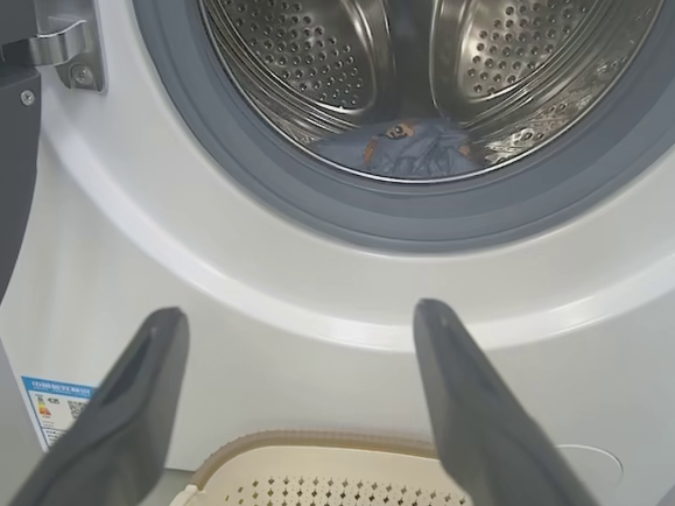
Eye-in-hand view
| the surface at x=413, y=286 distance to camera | 40.3 centimeters. |
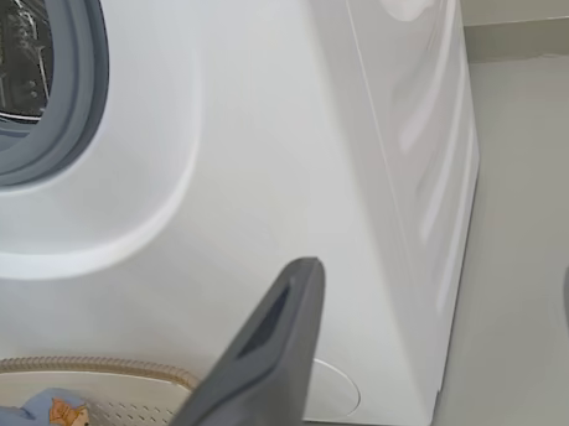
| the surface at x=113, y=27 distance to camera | 37.7 centimeters. |
